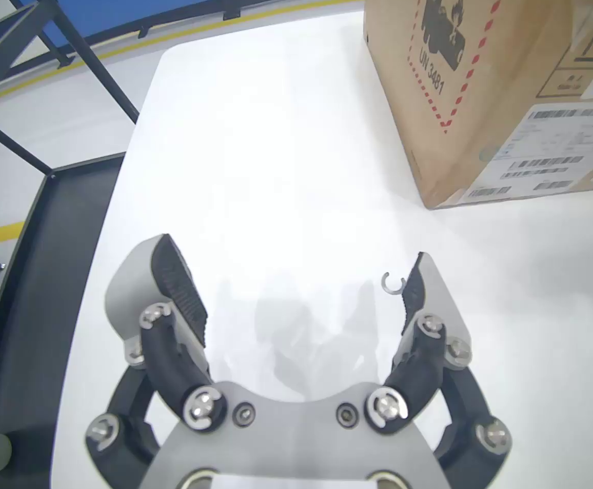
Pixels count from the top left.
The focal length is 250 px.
farther from camera: the spot at pixel (188, 84) or the spot at pixel (350, 272)? Answer in a sentence. When the spot at pixel (188, 84) and the spot at pixel (350, 272) are compared by camera distance, the farther is the spot at pixel (188, 84).
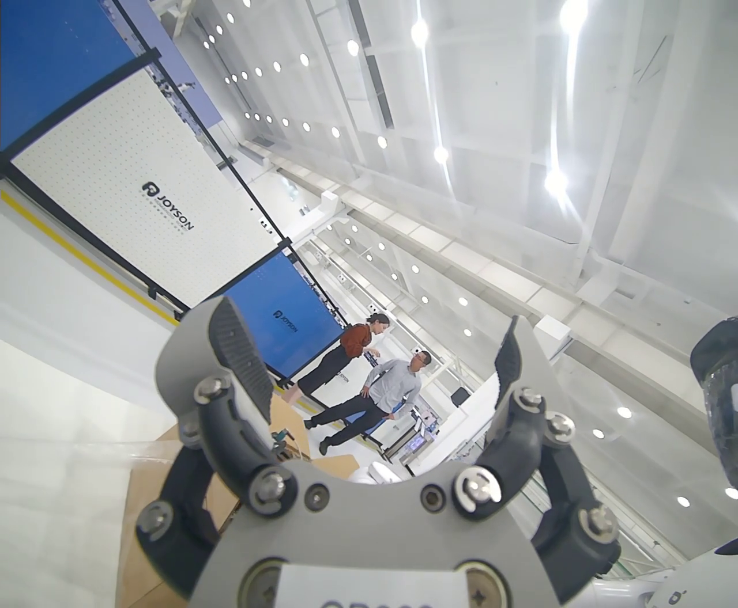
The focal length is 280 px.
farther from camera: the spot at pixel (283, 356) or the spot at pixel (222, 179)? Answer in a sentence. When the spot at pixel (283, 356) and the spot at pixel (222, 179) are compared by camera distance, the farther is the spot at pixel (283, 356).
